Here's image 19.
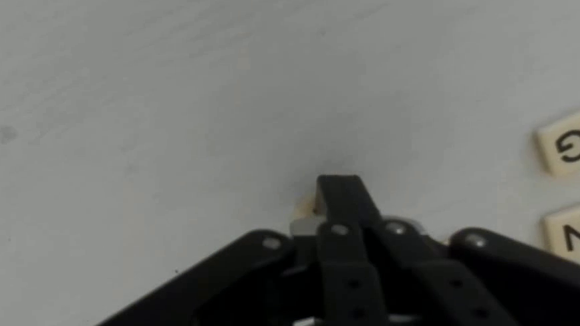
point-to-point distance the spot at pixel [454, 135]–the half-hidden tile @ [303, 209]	5.8 cm
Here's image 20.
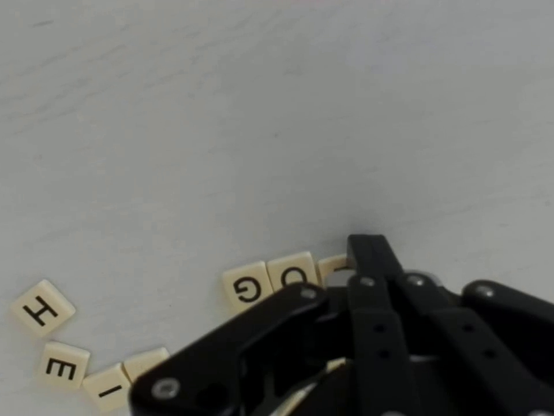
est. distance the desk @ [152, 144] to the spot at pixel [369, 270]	9.2 cm
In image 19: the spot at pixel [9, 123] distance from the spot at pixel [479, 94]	16.0 cm
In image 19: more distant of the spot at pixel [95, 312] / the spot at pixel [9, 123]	The spot at pixel [95, 312]
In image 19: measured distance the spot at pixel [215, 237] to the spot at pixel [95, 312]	5.9 cm
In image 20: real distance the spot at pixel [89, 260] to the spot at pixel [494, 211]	16.7 cm
